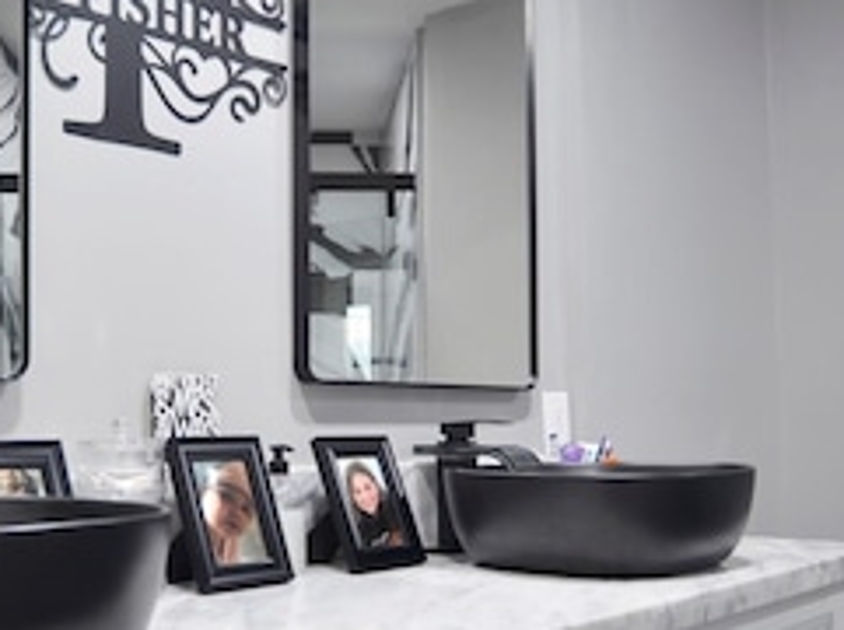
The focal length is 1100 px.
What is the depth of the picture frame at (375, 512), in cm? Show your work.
Edges: (354, 436), (383, 570)
Real size ≈ 20.7 cm
Apparent size = sqrt((383 - 354)^2 + (570 - 436)^2) = 137 px
Depth = focal length * real size / apparent size = 1100 * 20.7 / 137 = 166.2 cm
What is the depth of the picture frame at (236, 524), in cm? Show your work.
Edges: (229, 436), (229, 590)
Real size ≈ 20.5 cm
Apparent size = 590 - 436 = 154 px
Depth = focal length * real size / apparent size = 1100 * 20.5 / 154 = 146.4 cm
